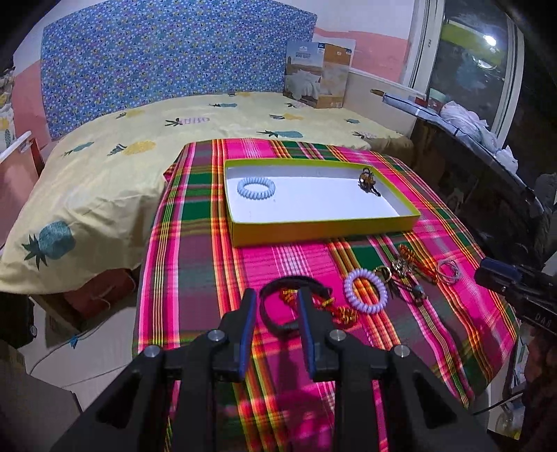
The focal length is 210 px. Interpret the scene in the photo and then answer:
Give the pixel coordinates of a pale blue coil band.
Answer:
[256,188]

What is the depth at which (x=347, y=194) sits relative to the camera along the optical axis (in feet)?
1.09

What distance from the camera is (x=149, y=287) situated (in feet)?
0.57

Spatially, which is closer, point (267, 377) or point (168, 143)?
point (267, 377)

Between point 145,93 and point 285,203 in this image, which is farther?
point 145,93

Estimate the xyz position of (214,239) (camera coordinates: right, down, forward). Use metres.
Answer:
(-0.066, 0.001, 0.227)

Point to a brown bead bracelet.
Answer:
(367, 180)

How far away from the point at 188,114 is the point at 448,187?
5.288 feet

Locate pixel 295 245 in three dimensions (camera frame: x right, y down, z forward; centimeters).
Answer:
(2.3, 0.8, 23.8)

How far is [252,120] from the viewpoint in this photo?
83.4cm

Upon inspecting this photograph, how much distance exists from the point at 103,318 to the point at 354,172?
0.89m

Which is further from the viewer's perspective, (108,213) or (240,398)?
(108,213)

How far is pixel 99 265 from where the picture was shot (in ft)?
1.35

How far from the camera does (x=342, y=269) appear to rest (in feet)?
0.73

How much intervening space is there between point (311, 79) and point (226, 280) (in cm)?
152.4

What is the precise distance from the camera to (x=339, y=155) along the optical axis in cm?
45.7

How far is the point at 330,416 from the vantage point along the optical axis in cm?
11.7

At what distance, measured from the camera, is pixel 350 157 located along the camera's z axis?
46.1 centimetres

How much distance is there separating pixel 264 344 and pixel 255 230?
0.358 ft
